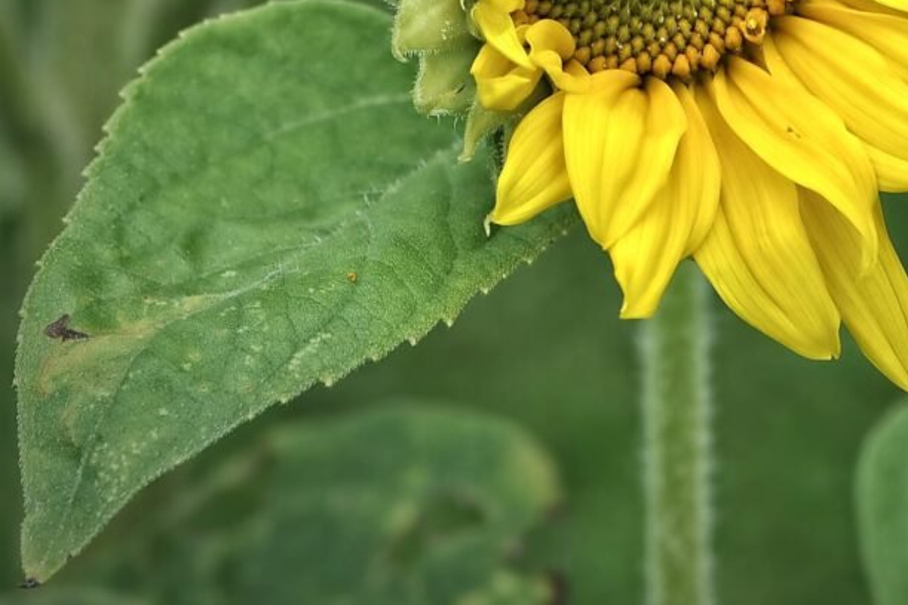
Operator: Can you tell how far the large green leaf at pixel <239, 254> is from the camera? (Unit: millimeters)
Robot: Around 469 millimeters
